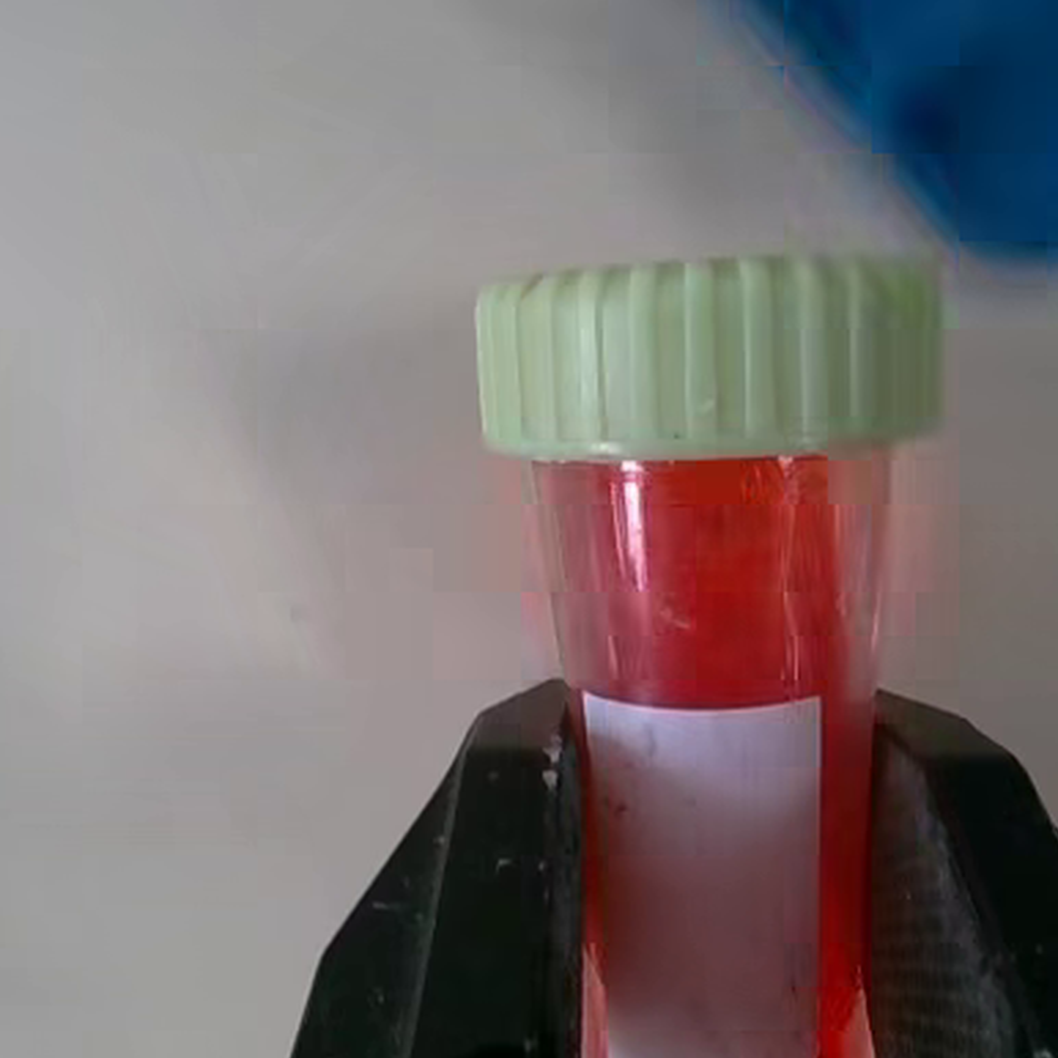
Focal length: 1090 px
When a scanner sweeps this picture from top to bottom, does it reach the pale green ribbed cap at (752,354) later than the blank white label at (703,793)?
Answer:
no
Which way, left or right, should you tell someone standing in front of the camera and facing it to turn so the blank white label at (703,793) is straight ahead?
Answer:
left
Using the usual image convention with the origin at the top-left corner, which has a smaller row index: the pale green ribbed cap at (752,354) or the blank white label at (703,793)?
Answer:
the pale green ribbed cap
